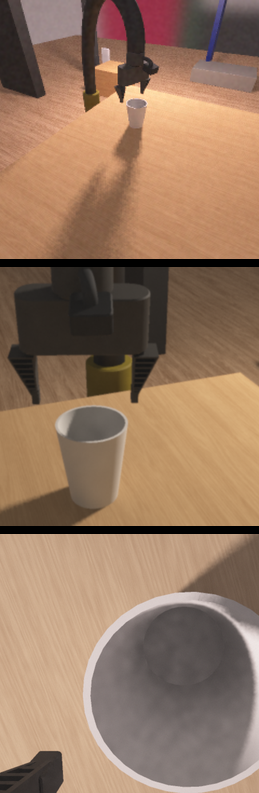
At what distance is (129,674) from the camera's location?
0.20 m

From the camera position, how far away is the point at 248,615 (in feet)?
0.43

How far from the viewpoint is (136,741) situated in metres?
0.17

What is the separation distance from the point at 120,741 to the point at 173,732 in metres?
0.04

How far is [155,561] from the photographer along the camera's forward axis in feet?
0.75

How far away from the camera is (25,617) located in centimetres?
24.9

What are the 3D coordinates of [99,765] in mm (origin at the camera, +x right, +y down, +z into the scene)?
(-22, 75, 272)

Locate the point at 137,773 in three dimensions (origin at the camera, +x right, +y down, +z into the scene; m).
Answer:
(0.004, 0.046, 0.154)

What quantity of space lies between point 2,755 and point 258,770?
0.614 ft

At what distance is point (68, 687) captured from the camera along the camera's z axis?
25.9 cm

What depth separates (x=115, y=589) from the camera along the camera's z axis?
237mm

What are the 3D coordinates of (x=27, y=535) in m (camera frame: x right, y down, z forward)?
(-0.063, -0.080, 0.236)

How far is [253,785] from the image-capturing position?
0.857 feet

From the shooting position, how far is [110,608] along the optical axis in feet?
0.79
